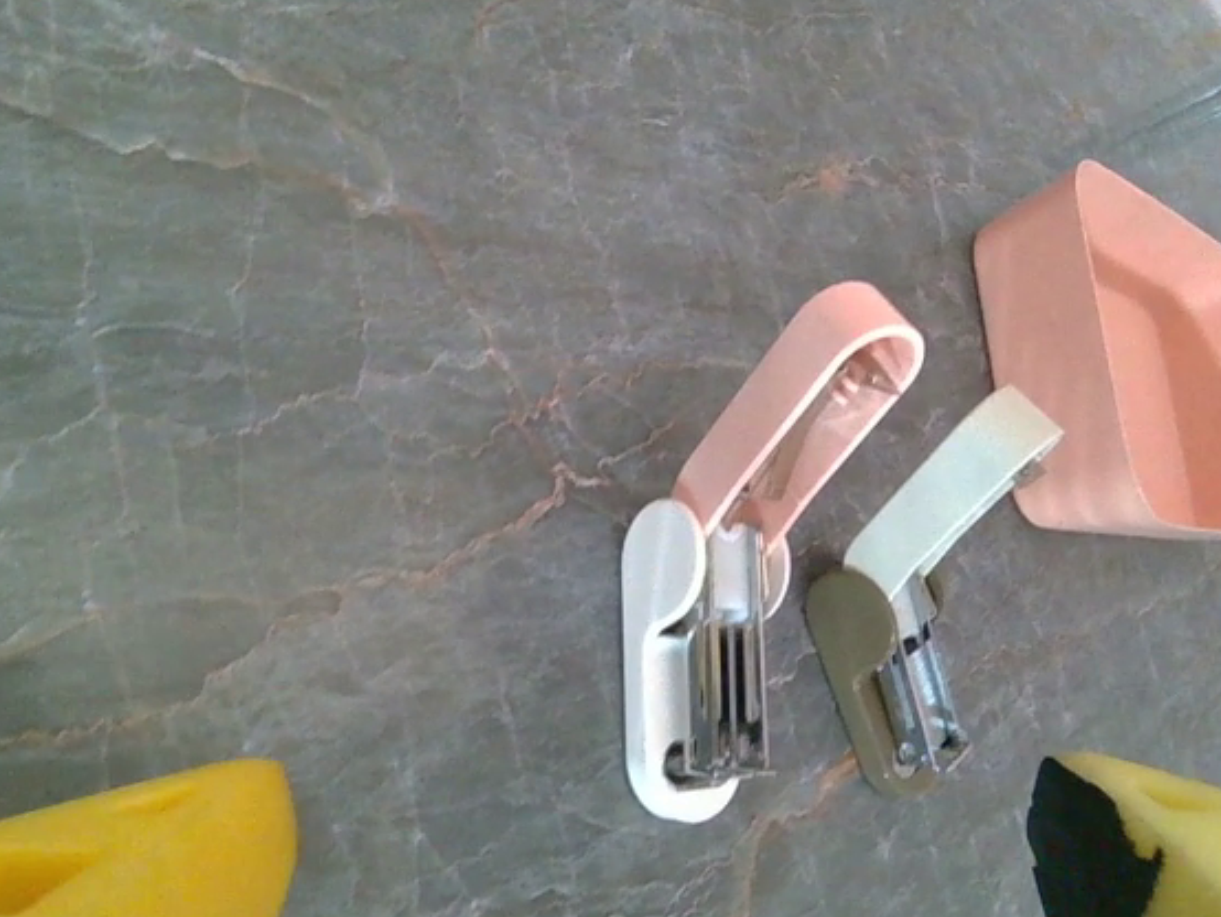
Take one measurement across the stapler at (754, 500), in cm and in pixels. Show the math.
True size ≈ 11.0 cm
Edges: (641, 800), (836, 284)
Size in the image = sqrt((836 - 641)^2 + (800 - 284)^2) = 552 px
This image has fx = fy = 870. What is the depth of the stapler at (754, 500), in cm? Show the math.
Distance = focal length * true size / size in the image = 870 * 11.0 / 552 = 17.3 cm
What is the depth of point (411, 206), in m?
0.177
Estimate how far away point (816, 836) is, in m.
0.212
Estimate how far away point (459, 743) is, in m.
0.160
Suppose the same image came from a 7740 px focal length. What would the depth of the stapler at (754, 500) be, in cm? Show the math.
Distance = focal length * true size / size in the image = 7740 * 11.0 / 552 = 154.2 cm
